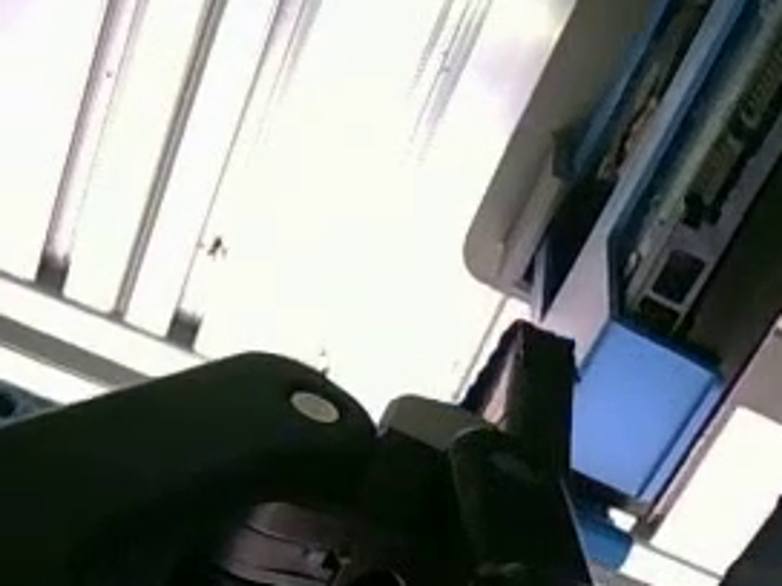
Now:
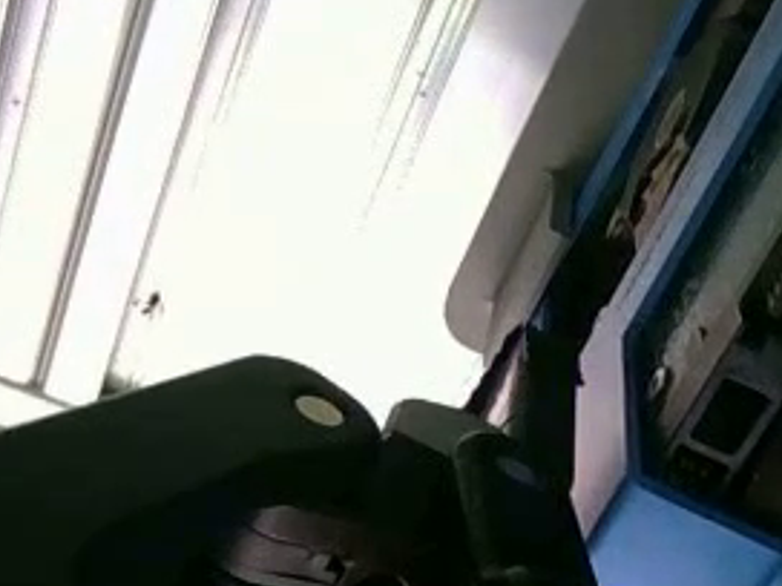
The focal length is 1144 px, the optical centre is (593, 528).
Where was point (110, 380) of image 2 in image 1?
[178, 314]
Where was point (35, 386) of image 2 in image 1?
[117, 315]
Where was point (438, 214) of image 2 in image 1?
[458, 170]
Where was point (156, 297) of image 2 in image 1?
[219, 241]
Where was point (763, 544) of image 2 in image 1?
[702, 367]
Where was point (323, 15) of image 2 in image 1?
[367, 5]
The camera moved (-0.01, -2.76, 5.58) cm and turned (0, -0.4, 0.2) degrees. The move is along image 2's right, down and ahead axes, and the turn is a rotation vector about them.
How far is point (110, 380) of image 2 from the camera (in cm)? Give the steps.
In image 1: (178, 314)
Lens distortion: small
With the camera's turn undone = (178, 314) rotated by (0, 0.4, -0.2) degrees = (186, 316)
Parallax in x = 186 - 110 = 76 px
Pixels from centre = 186 - 593 = -407 px
Depth = (focal length × move right - pixels from centre × move ahead) / parallax = (1144 × (-0.01) - (-407) × 5.58) / 76 = (-11.44 - (-2271.06)) / 76 = 2259.62 / 76 = 29.7 cm
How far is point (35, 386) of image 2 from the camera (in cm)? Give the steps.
In image 1: (117, 315)
Lens distortion: small
With the camera's turn undone = (117, 315) rotated by (0, 0.4, -0.2) degrees = (126, 317)
Parallax in x = 126 - 35 = 91 px
Pixels from centre = 126 - 593 = -467 px
Depth = (focal length × move right - pixels from centre × move ahead) / parallax = (1144 × (-0.01) - (-467) × 5.58) / 91 = (-11.44 - (-2605.86)) / 91 = 2594.42 / 91 = 28.5 cm
